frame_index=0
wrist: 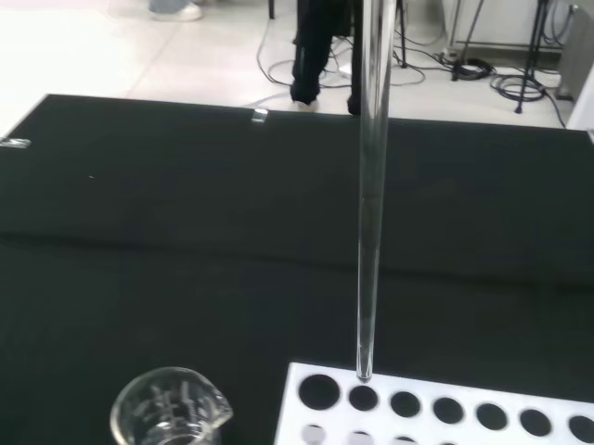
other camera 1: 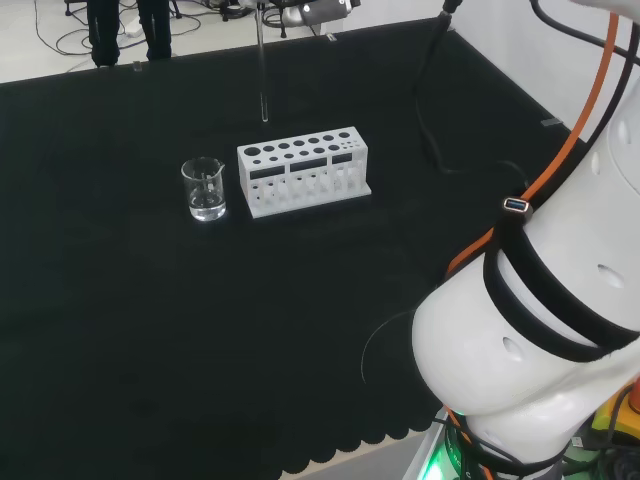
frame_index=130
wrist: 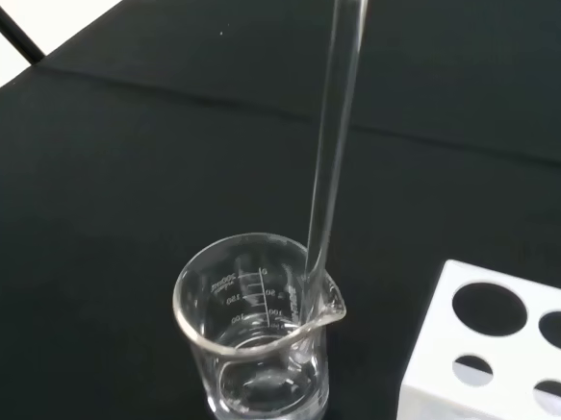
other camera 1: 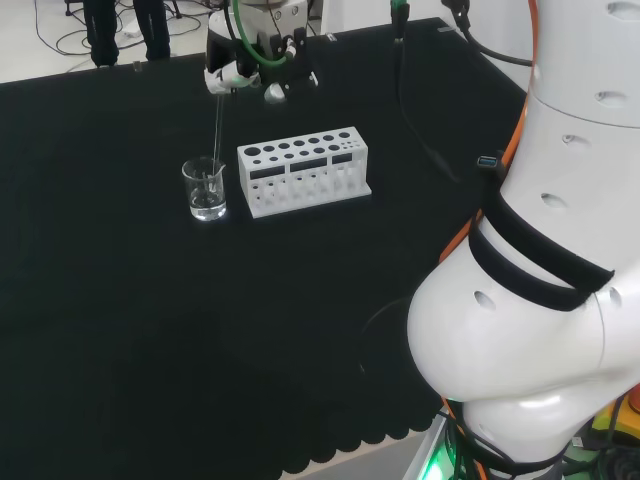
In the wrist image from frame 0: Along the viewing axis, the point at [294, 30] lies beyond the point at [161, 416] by 2852 millimetres.
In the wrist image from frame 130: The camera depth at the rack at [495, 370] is 239 millimetres.
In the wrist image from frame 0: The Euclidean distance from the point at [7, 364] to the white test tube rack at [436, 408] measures 380 millimetres.
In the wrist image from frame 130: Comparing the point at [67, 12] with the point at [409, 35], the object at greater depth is the point at [67, 12].
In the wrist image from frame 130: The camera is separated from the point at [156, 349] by 358 millimetres.
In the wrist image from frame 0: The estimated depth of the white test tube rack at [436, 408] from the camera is 398 millimetres.
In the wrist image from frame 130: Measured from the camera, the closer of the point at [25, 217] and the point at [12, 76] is the point at [25, 217].
